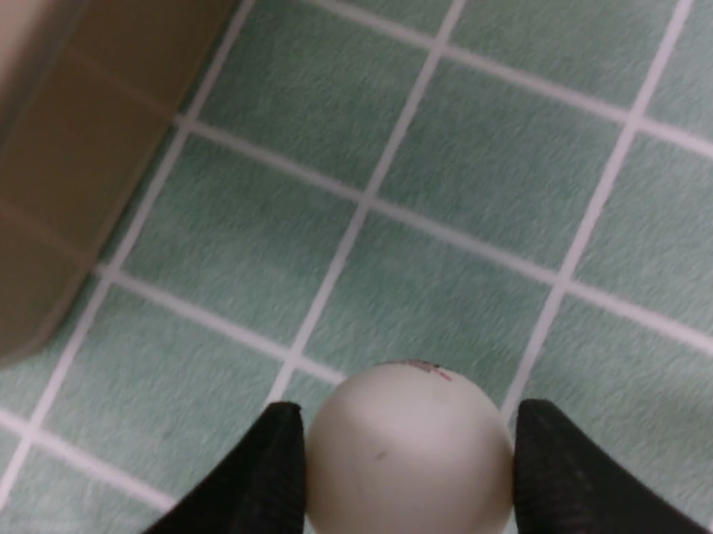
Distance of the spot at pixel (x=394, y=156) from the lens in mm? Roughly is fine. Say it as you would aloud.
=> One hundred fifty-four millimetres.
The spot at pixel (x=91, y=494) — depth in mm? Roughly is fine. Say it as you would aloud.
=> One hundred fifty millimetres.
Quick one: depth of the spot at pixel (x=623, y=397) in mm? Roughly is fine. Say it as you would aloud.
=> One hundred thirty-eight millimetres.
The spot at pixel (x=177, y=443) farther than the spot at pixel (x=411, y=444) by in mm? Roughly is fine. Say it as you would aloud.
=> Forty-three millimetres.
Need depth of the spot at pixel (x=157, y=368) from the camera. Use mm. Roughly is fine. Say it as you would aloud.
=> One hundred fifty-three millimetres.
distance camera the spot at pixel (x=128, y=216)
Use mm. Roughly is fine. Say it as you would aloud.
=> One hundred fifty-eight millimetres.
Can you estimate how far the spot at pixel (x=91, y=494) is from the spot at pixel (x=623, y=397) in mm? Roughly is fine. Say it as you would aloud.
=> One hundred sixteen millimetres.
